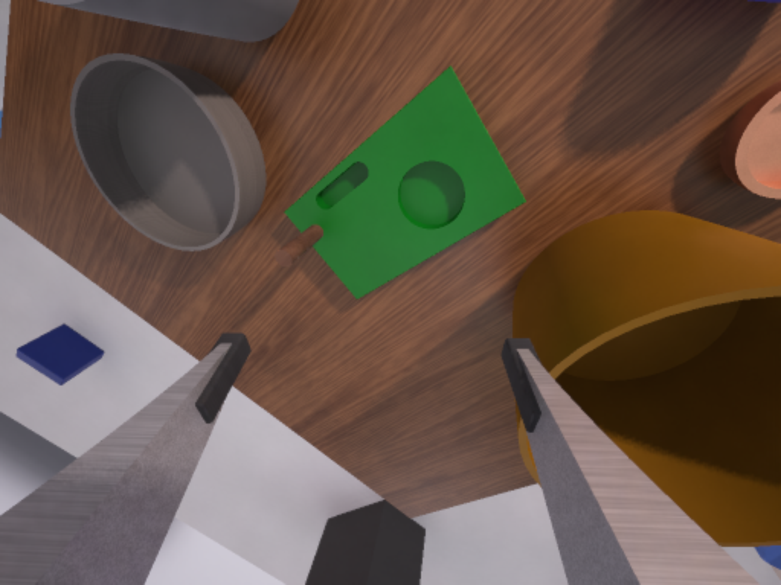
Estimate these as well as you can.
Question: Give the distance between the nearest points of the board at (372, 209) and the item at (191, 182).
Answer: roughly 0.024 m

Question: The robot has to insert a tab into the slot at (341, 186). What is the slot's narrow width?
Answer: roughly 0.013 m

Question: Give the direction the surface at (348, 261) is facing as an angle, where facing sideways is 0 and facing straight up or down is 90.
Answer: roughly 90°

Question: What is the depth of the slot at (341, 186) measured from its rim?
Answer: roughly 0.011 m

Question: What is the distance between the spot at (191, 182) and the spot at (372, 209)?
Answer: roughly 0.154 m

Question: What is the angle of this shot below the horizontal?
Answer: roughly 57°

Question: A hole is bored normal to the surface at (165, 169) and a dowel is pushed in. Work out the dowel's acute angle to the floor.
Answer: roughly 90°

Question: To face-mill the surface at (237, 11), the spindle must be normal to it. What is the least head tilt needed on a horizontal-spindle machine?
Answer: roughly 3°

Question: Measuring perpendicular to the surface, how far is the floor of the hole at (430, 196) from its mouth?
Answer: roughly 0.009 m

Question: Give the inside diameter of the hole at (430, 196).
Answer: roughly 0.045 m

